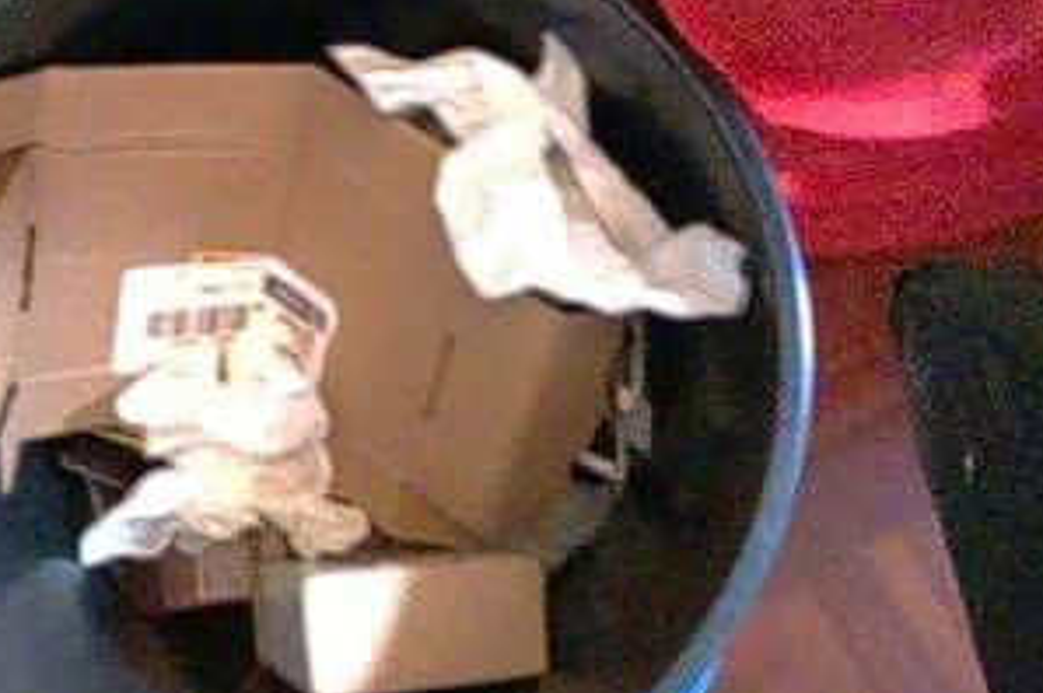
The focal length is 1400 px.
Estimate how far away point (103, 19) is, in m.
0.467
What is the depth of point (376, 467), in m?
0.530
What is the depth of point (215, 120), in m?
0.501
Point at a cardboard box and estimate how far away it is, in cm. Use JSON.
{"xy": [390, 624], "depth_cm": 46.2}
